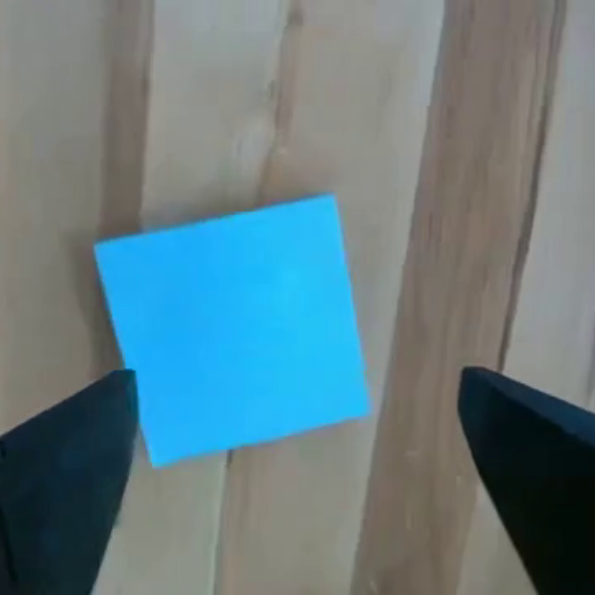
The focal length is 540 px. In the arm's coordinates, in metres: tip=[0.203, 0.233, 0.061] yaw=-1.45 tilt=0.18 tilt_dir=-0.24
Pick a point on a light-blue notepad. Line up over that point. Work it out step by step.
Light-blue notepad: at (228, 288)
Spot straight below the gripper: (274, 319)
Error right in the image ≈ -0.015 m
Error up in the image ≈ 0.011 m
Image right, in the arm's axes = (cos(yaw), sin(yaw)) = (cos(-1.45), sin(-1.45)) = (0.121, -0.993)
Image up, in the arm's axes = (-sin(yaw), cos(yaw)) = (0.993, 0.121)
Move = error right × image right + error up × image up = -0.015 × (0.121, -0.993) + 0.011 × (0.993, 0.121) = (0.009, 0.016) m
Target = tip + move = (0.203, 0.233) + (0.009, 0.016) = (0.212, 0.249) m
Length of the move = √(0.009² + 0.016²) = 0.018 m
Already lined up (within 0.02 m)? 0.018 < 0.02, so yes
